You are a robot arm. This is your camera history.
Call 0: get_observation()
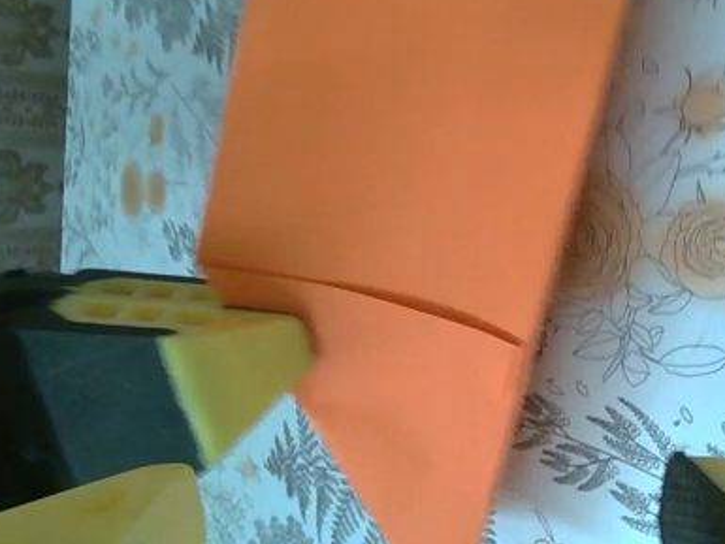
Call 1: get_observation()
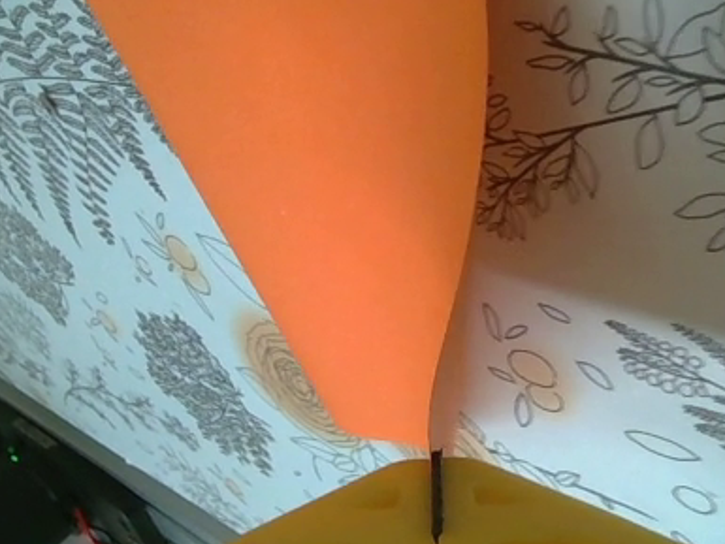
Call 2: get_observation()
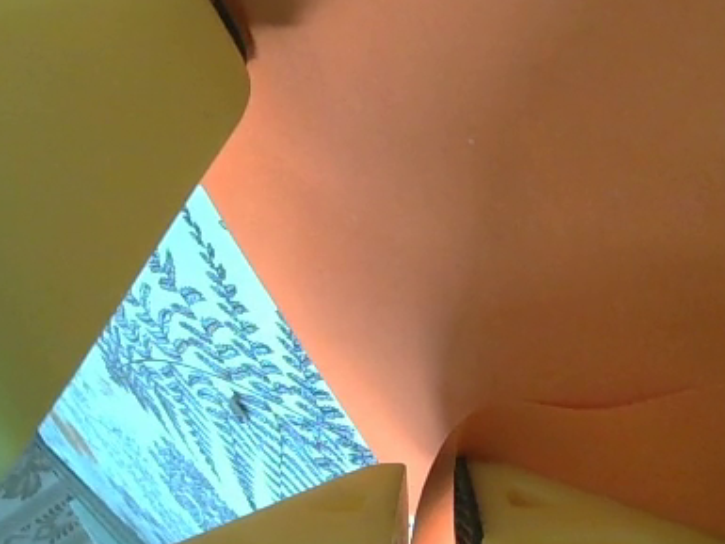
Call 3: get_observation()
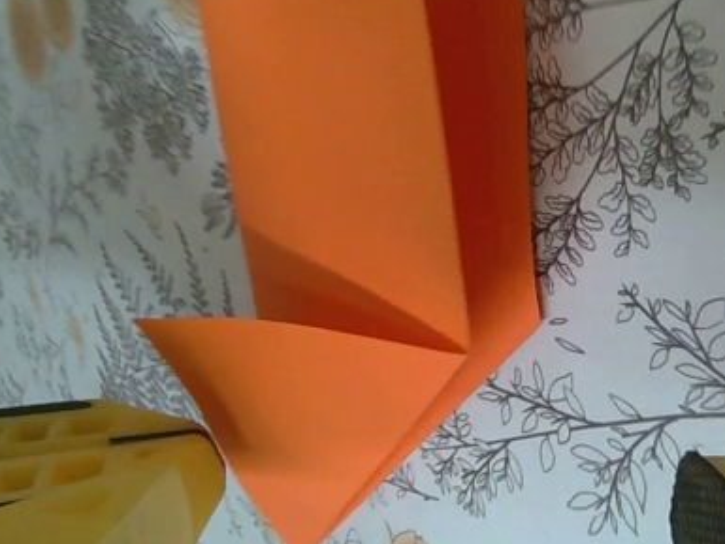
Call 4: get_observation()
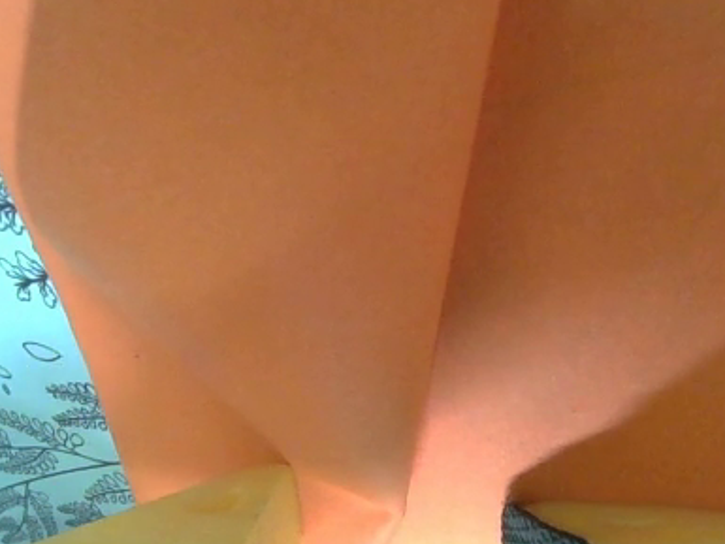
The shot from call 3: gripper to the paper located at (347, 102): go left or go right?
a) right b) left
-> b)
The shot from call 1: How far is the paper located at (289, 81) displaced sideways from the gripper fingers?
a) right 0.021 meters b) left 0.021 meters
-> b)
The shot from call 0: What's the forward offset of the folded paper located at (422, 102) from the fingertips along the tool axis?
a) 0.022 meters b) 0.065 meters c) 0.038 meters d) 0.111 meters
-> d)
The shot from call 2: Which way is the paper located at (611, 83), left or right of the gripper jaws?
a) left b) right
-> b)
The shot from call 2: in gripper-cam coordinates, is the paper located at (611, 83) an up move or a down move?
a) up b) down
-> a)
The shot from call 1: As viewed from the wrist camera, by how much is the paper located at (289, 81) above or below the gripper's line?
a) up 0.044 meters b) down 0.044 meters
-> a)
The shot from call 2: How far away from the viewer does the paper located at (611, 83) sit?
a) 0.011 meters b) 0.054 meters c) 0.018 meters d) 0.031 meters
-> b)
